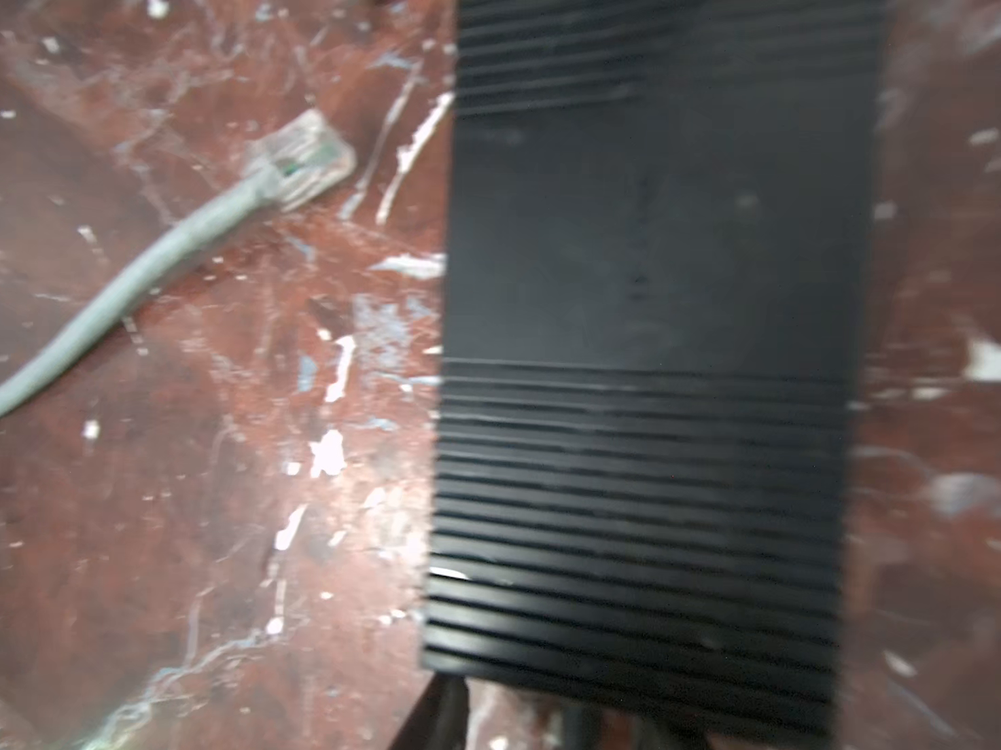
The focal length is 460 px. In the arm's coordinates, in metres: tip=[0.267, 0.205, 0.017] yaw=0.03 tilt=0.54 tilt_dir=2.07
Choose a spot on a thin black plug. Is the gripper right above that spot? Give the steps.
Thin black plug: pixel (579, 741)
Where the gripper would land: (549, 651)
Gap right in the picture ≈ 0.008 m
Gap up in the picture ≈ -0.015 m
Picture right, in the arm's axes = (cos(yaw), sin(yaw)) = (cos(0.03), sin(0.03)) = (1.000, 0.030)
Picture up, in the arm's axes = (-sin(yaw), cos(yaw)) = (-0.030, 1.000)
Move = gap right * picture right + gap up * picture up = 0.008 * (1.000, 0.030) + (-0.015) * (-0.030, 1.000) = (0.008, -0.015) m
Goal = tip + move = (0.267, 0.205) + (0.008, -0.015) = (0.275, 0.190) m
Distance to move = sqrt(0.008^2 + (-0.015)^2) = 0.017 m
Lined up (within 0.02 m)? 0.017 < 0.02, so yes
